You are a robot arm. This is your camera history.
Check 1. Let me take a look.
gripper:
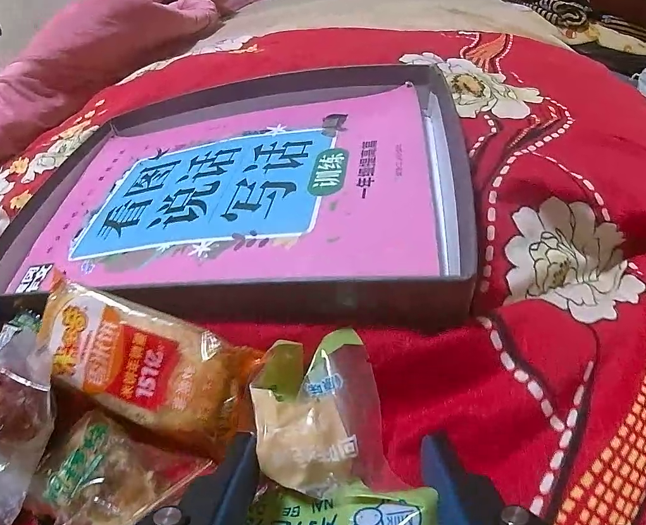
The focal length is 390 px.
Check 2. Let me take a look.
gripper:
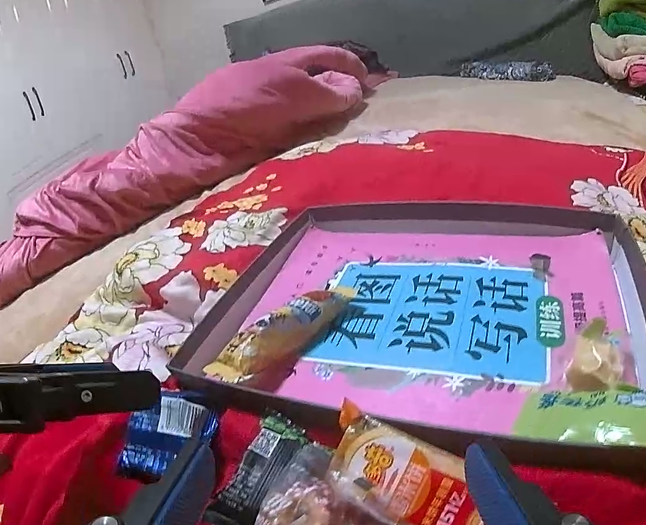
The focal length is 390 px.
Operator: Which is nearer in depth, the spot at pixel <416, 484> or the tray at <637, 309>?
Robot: spot at pixel <416, 484>
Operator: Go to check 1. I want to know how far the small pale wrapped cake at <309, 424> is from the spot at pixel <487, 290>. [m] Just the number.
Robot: 0.097
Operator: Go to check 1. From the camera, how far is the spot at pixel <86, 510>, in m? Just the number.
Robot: 0.086
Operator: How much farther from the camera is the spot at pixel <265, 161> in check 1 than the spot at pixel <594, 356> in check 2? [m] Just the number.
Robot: 0.085
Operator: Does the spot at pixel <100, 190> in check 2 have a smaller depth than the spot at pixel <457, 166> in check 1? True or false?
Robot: False
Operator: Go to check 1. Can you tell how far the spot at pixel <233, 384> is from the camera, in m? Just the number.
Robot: 0.114
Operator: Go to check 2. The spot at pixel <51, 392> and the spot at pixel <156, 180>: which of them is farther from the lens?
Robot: spot at pixel <156, 180>
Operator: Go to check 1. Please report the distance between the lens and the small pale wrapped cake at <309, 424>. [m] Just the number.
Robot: 0.102
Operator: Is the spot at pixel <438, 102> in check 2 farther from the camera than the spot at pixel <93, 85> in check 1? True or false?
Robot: True
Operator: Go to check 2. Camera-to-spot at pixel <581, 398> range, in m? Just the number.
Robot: 0.152
